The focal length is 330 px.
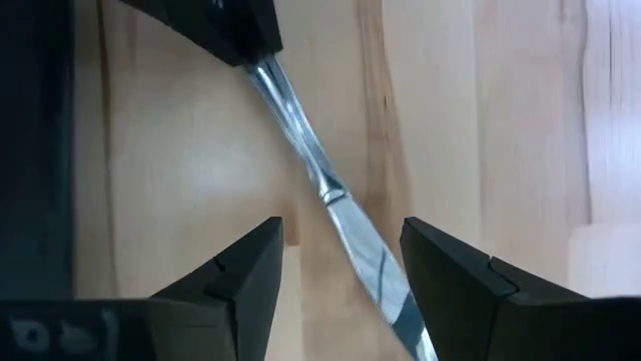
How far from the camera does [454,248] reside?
81 mm

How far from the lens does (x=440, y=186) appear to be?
157mm

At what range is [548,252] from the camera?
16.0cm

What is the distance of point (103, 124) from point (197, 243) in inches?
2.72

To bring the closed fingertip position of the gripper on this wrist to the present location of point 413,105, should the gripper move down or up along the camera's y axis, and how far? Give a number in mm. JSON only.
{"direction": "up", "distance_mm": 53}

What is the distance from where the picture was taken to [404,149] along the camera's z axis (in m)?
0.156

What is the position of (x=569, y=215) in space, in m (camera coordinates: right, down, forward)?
(0.124, 0.018, 0.160)

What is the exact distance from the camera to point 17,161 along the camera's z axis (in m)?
0.144

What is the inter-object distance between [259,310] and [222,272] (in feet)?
0.051

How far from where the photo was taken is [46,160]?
0.144m

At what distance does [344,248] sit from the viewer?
15.4 centimetres

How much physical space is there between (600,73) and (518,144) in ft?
0.180

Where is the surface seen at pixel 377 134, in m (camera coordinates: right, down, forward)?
(0.028, -0.021, 0.155)

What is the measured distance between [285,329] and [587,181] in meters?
0.164

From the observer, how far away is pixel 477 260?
0.075 metres

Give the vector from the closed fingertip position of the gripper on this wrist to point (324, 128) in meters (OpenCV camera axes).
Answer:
(-0.008, -0.042, 0.044)

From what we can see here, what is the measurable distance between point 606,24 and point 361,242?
16.2cm

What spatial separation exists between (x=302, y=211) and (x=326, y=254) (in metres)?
0.023

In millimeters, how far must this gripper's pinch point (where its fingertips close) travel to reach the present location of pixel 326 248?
48

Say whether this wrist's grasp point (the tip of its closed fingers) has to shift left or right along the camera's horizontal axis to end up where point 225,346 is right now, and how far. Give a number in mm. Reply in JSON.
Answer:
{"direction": "left", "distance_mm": 26}

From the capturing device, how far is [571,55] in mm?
159

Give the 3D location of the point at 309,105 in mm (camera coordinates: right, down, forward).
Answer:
(-4, -34, 153)
